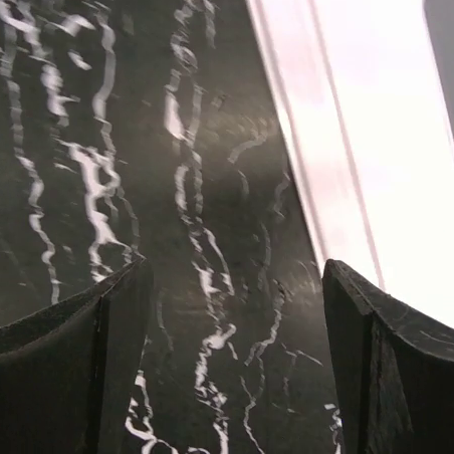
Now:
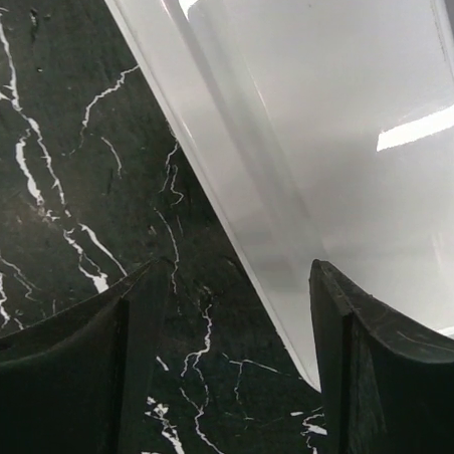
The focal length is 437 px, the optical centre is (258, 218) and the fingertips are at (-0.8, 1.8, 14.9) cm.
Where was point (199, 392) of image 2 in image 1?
[256, 382]
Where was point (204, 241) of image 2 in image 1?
[290, 249]
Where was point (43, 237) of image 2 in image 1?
[174, 238]
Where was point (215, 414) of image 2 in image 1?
[264, 405]
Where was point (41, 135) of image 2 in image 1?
[201, 165]
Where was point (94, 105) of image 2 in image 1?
[242, 151]
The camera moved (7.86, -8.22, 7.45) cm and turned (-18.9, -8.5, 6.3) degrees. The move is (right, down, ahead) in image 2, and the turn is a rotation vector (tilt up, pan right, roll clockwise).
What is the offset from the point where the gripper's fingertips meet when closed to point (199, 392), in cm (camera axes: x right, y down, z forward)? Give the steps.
Same point in image 1: (256, 382)
Lens distortion: small
Corrected for the turn = (256, 382) rotated by (18.9, 8.5, -6.3) degrees = (329, 228)
Parallax in y = 228 - 392 = -164 px
Pixels from centre = 228 - 218 = 10 px
Depth = (focal length * move down - pixels from centre * move ahead) / parallax = (437 * (-8.22) - 10 * 7.45) / (-164) = (-3592.14 - 74.5) / (-164) = -3666.64 / (-164) = 22.4 cm
Right of the camera = (x - centre x) * depth / focal length = (199 - 258) * 22.4 / 437 = -3.0 cm
Down from the camera = (y - centre y) * depth / focal length = (392 - 218) * 22.4 / 437 = 8.9 cm
From the fingertips = (right, down, depth) - fingertips = (-3.0, 8.9, 22.4) - (-0.8, 1.8, 14.9) = (-2.2, 7.1, 7.5) cm
If I closed now, would that point be between the fingertips? no
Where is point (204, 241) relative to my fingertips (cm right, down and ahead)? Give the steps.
Same point in image 1: (290, 249)
Lens distortion: small
Corrected for the turn = (290, 249) rotated by (18.9, 8.5, -6.3) degrees = (354, 93)
Parallax in x = 354 - 204 = 150 px
Pixels from centre = 354 - 258 = 96 px
Depth = (focal length * move right - pixels from centre * move ahead) / parallax = (437 * 7.86 - 96 * 7.45) / 150 = (3434.82 - 715.2) / 150 = 2719.62 / 150 = 18.1 cm
Right of the camera = (x - centre x) * depth / focal length = (204 - 258) * 18.1 / 437 = -2.2 cm
Down from the camera = (y - centre y) * depth / focal length = (241 - 218) * 18.1 / 437 = 1.0 cm
From the fingertips = (right, down, depth) - fingertips = (-2.2, 1.0, 18.1) - (-0.8, 1.8, 14.9) = (-1.4, -0.8, 3.2) cm
If I closed now, would that point be between the fingertips? no
